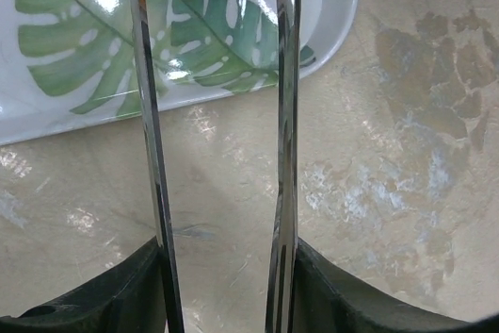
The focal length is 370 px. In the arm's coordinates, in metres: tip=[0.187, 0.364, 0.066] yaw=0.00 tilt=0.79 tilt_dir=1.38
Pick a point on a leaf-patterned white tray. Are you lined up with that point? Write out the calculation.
Leaf-patterned white tray: pixel (28, 58)
Spot straight below the gripper: (211, 221)
Offset right in the image ≈ -0.084 m
Offset up in the image ≈ 0.078 m
Image right, in the arm's axes = (cos(yaw), sin(yaw)) = (cos(0.00), sin(0.00)) = (1.000, 0.000)
Image up, in the arm's axes = (-sin(yaw), cos(yaw)) = (0.000, 1.000)
Move = offset right * image right + offset up * image up = -0.084 * (1.000, 0.000) + 0.078 * (0.000, 1.000) = (-0.084, 0.078) m
New position = tip + move = (0.187, 0.364) + (-0.084, 0.078) = (0.103, 0.442) m
Distance to move = sqrt((-0.084)^2 + 0.078^2) = 0.115 m
Lined up (within 0.02 m)? 0.115 >= 0.02, so no
